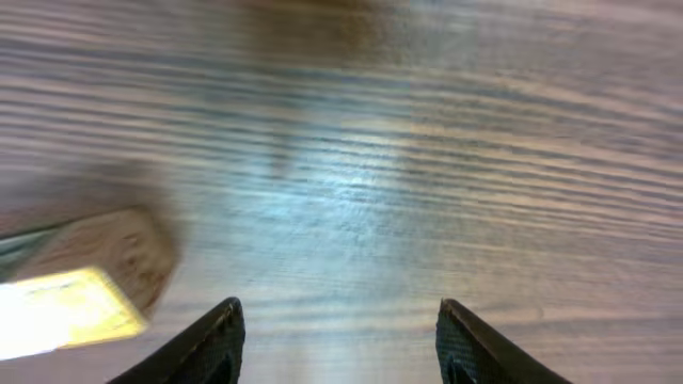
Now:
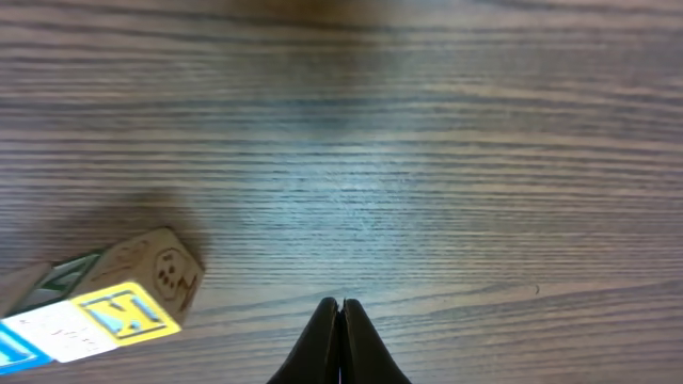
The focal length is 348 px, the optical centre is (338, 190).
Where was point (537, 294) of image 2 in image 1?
[541, 319]
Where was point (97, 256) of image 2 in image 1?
[48, 234]
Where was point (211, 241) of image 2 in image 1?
[191, 230]
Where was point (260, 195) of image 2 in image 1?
[254, 182]
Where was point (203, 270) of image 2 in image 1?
[178, 261]
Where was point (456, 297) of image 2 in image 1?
hidden
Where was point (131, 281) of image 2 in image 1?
[87, 270]
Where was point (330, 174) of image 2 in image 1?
[339, 165]
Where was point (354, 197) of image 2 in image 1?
[362, 195]
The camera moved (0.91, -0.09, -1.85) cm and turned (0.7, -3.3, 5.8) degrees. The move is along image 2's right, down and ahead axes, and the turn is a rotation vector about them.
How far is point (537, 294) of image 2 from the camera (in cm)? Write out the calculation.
Same point in image 1: (541, 319)
Lens distortion: small
With the camera's turn undone = (541, 319) rotated by (-0.7, 3.3, -5.8) degrees = (583, 306)
Parallax in x = 583 - 537 = 46 px
Pixels from centre = 583 - 338 = 245 px
Depth = (focal length * move right - pixels from centre * move ahead) / parallax = (348 * 0.91 - 245 * (-1.85)) / 46 = (316.68 - (-453.25)) / 46 = 769.93 / 46 = 16.7 cm
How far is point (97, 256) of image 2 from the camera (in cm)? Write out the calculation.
Same point in image 1: (48, 234)
Lens distortion: small
With the camera's turn undone = (48, 234) rotated by (-0.7, 3.3, -5.8) degrees = (86, 263)
Parallax in x = 86 - 97 = -11 px
Pixels from centre = 86 - 338 = -252 px
Depth = (focal length * move right - pixels from centre * move ahead) / parallax = (348 * 0.91 - (-252) * (-1.85)) / (-11) = (316.68 - 466.2) / (-11) = -149.52 / (-11) = 13.6 cm
